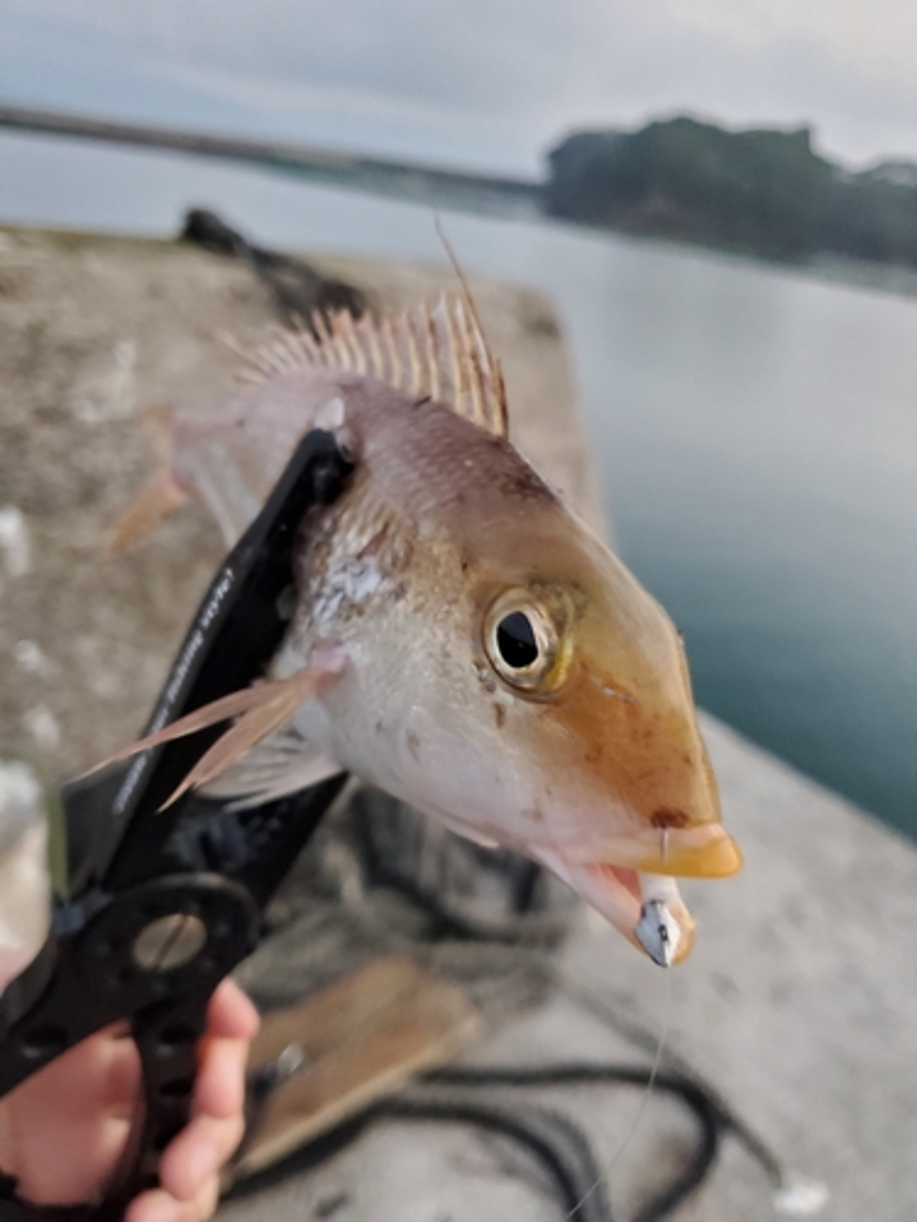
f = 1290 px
proximity winner the fish vs the wooden plank: The fish.
